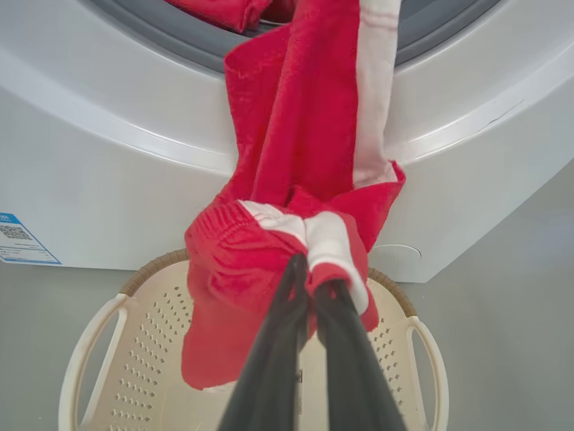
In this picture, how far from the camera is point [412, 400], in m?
Roughly 0.267m from the viewpoint.
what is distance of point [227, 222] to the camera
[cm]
11.0cm, roughly.
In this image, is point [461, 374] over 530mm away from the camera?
no
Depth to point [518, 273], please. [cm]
Roughly 51.0cm.
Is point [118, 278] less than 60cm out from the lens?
yes
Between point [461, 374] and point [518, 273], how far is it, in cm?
Looks like 25.9cm.
